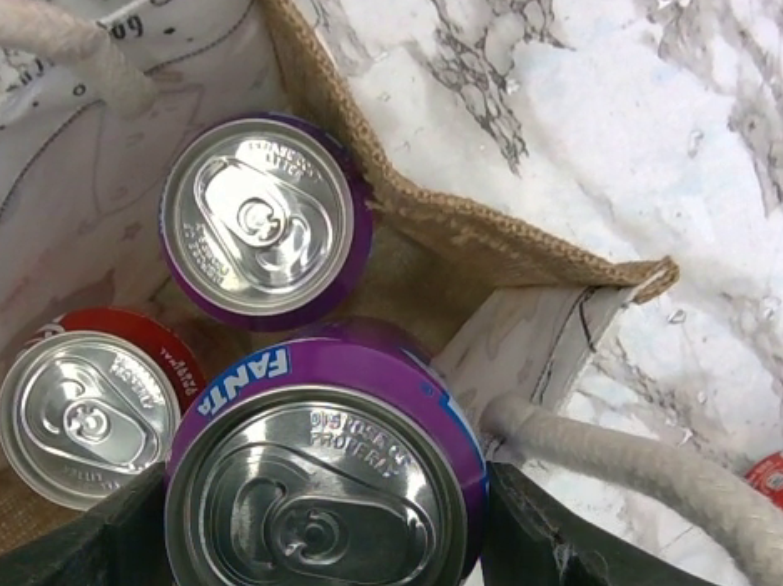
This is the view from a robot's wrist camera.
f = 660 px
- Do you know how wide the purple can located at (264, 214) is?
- Approximately 0.060 metres.
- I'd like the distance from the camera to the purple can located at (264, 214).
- Approximately 0.183 metres.
